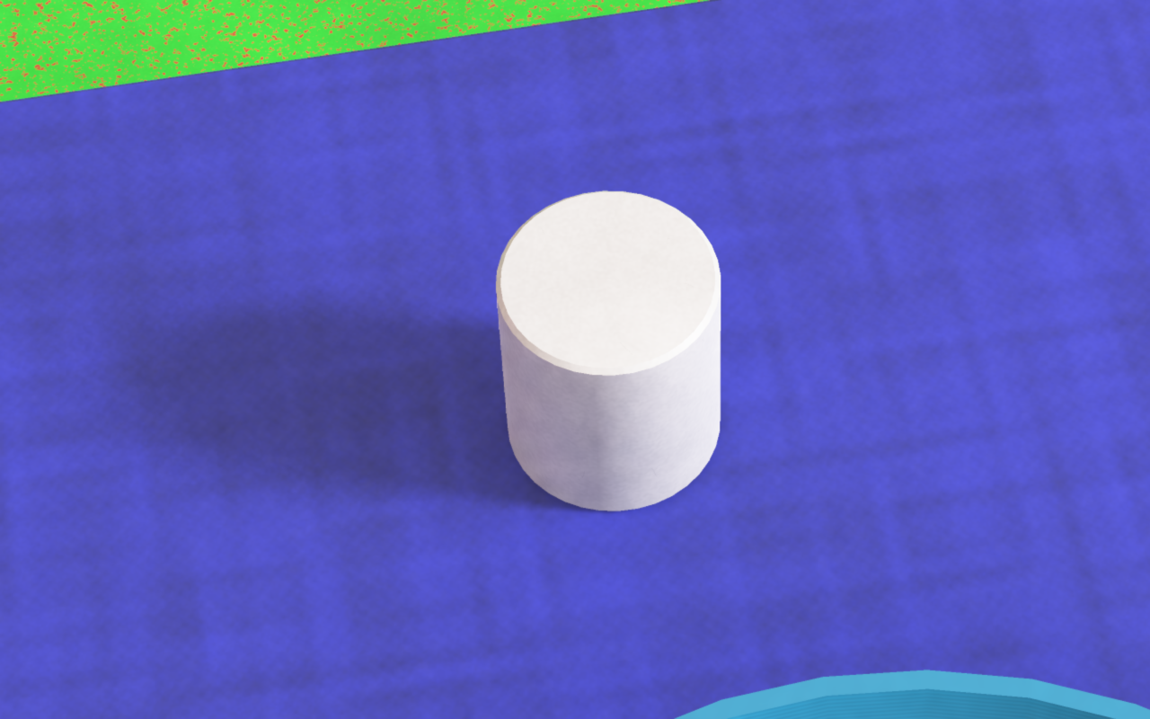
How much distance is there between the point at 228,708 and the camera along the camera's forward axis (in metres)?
0.560

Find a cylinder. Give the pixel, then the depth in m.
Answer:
[610,349], 0.546 m

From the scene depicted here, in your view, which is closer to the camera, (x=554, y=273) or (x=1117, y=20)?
(x=554, y=273)

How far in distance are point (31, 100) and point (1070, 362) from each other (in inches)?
7.16

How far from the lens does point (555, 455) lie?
0.568m

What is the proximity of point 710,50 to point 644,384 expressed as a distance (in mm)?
99

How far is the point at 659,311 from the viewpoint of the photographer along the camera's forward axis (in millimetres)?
550

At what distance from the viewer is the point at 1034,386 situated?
23.15 inches

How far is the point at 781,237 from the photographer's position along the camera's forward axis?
0.606 metres

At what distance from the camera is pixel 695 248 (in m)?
0.556

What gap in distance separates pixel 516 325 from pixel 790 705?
0.252 feet

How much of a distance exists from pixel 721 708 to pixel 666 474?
7.0cm

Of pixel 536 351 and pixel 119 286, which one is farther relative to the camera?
pixel 119 286

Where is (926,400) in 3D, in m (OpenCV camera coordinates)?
(0.056, 0.007, 0.587)

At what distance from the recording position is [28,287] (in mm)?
605

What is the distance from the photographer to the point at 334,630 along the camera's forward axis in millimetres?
567

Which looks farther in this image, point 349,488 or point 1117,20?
point 1117,20

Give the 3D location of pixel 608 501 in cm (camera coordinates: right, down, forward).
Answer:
(0.5, 2.2, 57.4)
